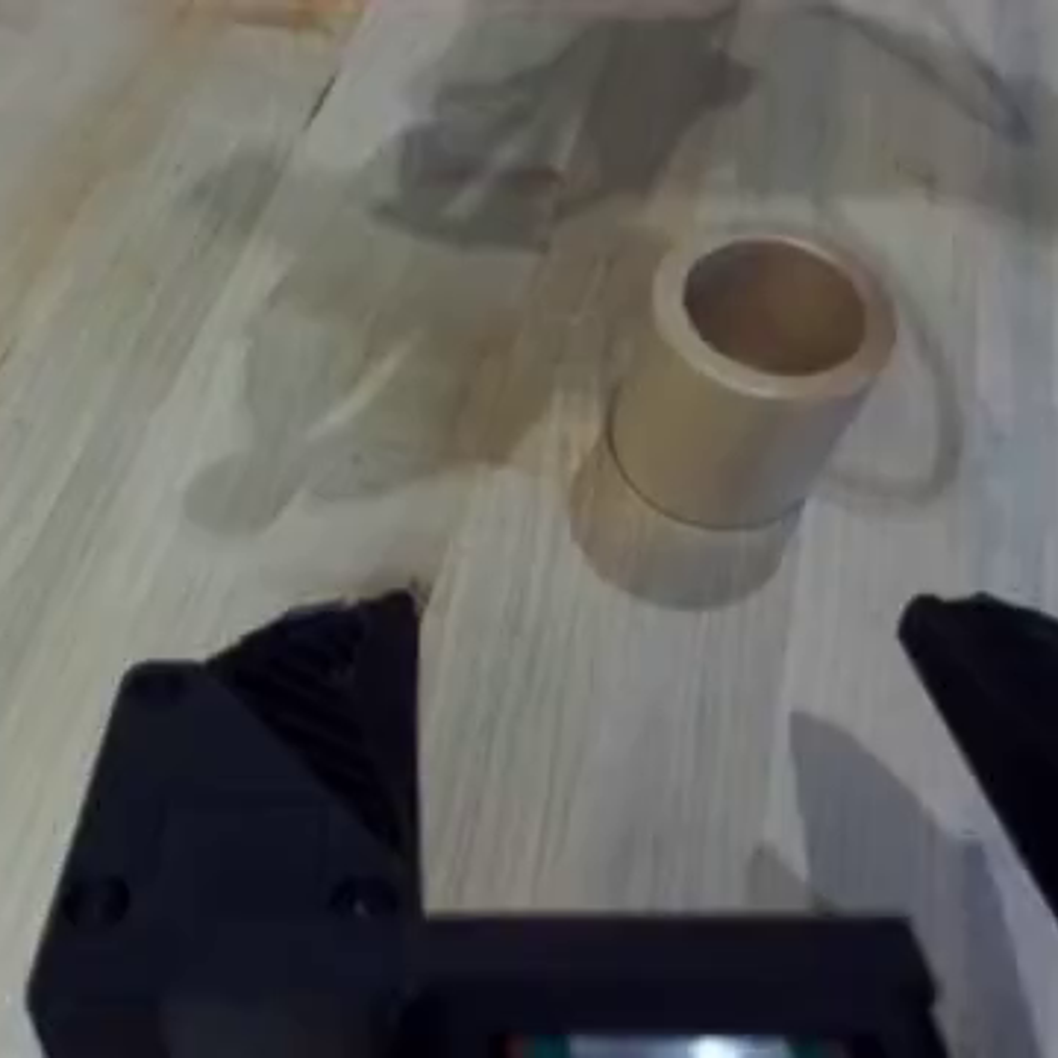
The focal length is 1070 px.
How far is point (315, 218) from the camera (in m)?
0.350
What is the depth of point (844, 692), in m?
0.269
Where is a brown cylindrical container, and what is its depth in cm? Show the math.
Position in the image: (733, 310)
Edges: (702, 524), (800, 237)
Size in the image = sqrt((800 - 702)^2 + (524 - 237)^2) = 303 px
Real size ≈ 7.7 cm
Distance from the camera = focal length * real size / size in the image = 1070 * 7.7 / 303 = 27.2 cm
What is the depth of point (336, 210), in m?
0.352
